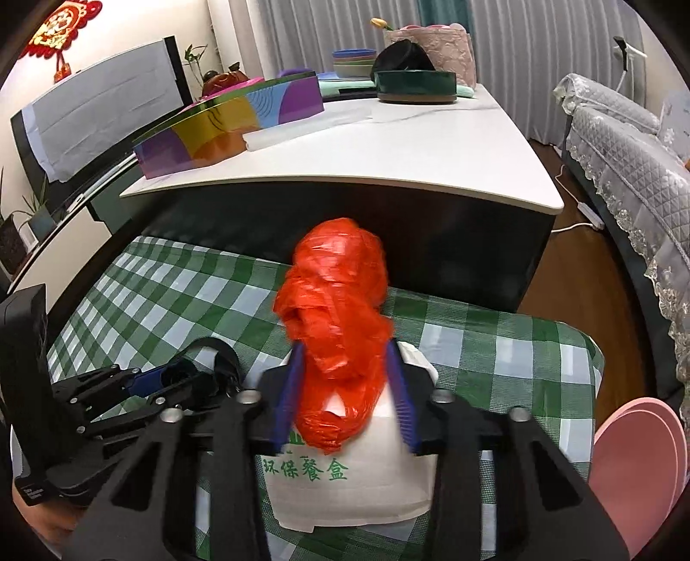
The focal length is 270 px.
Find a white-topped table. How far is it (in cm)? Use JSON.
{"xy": [388, 164], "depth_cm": 16.3}
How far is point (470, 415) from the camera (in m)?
0.065
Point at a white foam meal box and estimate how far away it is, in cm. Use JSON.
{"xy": [345, 479], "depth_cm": 9.8}
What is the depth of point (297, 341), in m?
0.117
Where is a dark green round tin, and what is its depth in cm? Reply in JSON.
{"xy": [414, 84], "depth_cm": 32.4}
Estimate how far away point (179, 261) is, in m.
0.306
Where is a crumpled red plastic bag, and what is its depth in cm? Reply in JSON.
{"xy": [337, 311], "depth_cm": 12.0}
